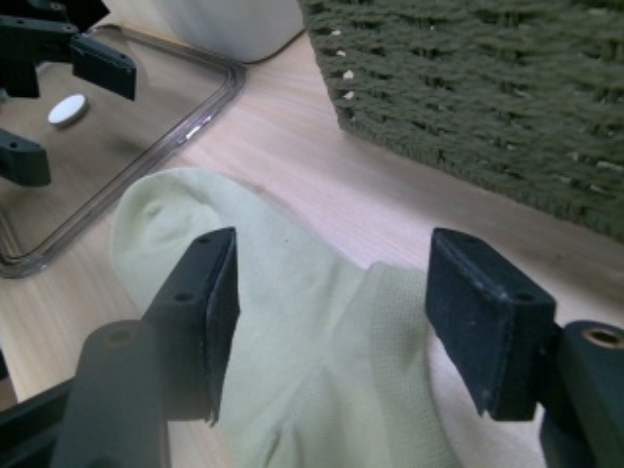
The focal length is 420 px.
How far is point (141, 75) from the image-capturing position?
1.130 feet

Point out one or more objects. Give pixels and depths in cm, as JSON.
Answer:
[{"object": "small white disc", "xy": [67, 110], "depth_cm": 34.0}, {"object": "sock", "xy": [312, 330], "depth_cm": 16.0}]

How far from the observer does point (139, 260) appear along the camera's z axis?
0.208m

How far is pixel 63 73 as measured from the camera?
0.414 meters

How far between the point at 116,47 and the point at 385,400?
0.416 metres

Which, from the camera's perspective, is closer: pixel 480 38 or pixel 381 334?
pixel 480 38

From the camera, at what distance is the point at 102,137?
0.998ft

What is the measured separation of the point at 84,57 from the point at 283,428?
220 mm

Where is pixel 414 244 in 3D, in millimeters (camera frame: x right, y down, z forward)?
(40, 4, 167)

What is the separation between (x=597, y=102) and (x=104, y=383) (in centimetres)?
13.1

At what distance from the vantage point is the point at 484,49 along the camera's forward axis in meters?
0.128

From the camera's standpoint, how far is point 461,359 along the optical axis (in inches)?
3.31

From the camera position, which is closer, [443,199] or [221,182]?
[443,199]

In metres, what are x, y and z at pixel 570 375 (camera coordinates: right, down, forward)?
(0.038, 0.021, 0.064)

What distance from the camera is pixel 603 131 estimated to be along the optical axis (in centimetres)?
11.9

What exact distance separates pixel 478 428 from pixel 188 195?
172 mm

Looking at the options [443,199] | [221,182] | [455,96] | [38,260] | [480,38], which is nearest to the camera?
[480,38]

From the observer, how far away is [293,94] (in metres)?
0.256
